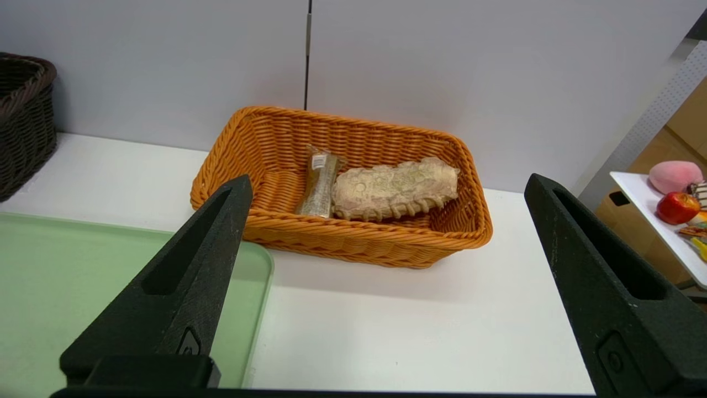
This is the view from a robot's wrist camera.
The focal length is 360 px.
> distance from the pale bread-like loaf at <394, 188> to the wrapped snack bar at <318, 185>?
In the real scene, the pale bread-like loaf at <394, 188> and the wrapped snack bar at <318, 185> are separated by 3.4 in, point to point.
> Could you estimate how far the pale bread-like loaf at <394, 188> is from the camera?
The pale bread-like loaf at <394, 188> appears at a camera distance of 16.4 in.
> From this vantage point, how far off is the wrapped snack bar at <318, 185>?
The wrapped snack bar at <318, 185> lies at roughly 16.3 in from the camera.
